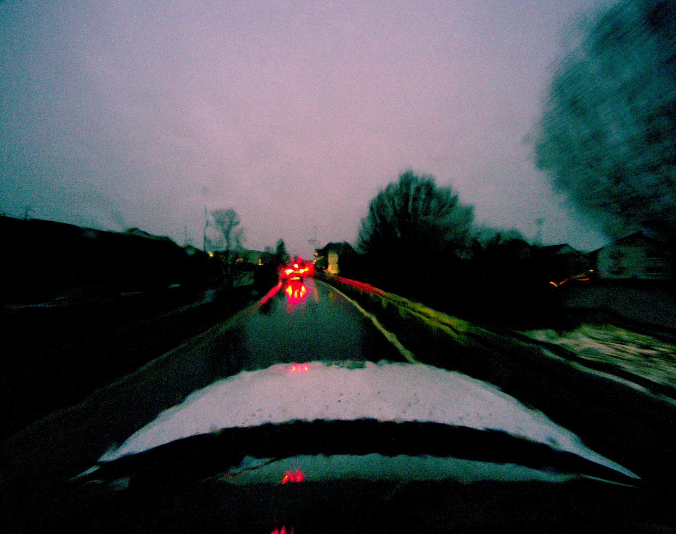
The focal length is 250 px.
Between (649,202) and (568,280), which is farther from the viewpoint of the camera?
(568,280)

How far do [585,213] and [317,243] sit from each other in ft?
129

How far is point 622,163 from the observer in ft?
10.7

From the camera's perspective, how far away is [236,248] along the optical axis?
399 inches

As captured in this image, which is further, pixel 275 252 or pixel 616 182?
pixel 275 252

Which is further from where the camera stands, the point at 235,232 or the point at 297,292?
the point at 297,292

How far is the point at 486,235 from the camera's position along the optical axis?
22.3m

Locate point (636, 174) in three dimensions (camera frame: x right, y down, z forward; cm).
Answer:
(418, -129, 360)

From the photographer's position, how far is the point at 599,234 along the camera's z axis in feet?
12.7

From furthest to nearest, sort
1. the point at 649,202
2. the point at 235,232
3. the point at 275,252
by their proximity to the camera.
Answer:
the point at 275,252 → the point at 235,232 → the point at 649,202

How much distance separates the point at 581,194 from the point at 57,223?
1771 centimetres

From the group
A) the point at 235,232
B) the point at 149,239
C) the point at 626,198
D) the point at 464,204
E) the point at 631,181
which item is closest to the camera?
the point at 626,198

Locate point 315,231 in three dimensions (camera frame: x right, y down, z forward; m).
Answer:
(-4.57, -5.52, 42.18)

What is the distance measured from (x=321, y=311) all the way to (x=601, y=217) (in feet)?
132

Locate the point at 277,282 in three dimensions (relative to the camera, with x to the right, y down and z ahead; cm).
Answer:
(-560, 144, 2177)

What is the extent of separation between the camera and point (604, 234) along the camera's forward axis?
12.9 ft

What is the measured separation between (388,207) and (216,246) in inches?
350

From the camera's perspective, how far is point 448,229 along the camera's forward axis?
42.0ft

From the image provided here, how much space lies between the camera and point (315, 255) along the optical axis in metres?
42.5

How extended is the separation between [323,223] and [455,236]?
3083cm

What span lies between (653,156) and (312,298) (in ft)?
134

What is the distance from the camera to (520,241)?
64.8 ft

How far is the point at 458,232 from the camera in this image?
13912 mm
